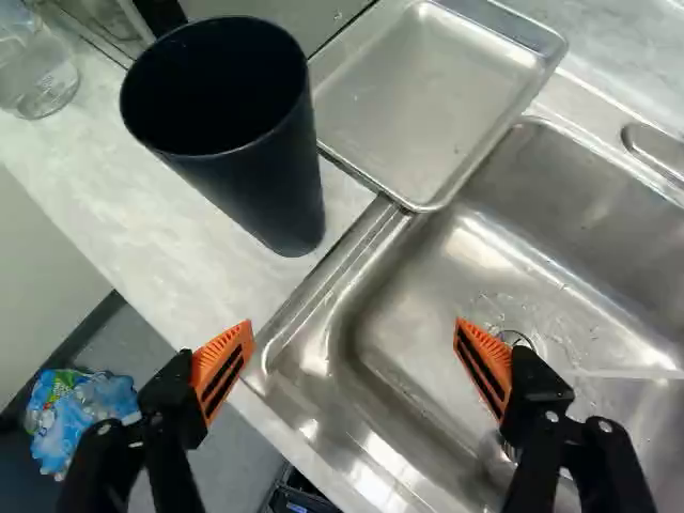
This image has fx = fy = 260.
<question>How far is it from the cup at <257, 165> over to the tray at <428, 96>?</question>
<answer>30.0 centimetres</answer>
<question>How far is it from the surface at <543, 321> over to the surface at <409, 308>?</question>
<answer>24.3 centimetres</answer>
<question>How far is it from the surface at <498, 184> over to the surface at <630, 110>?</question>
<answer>17.1 centimetres</answer>
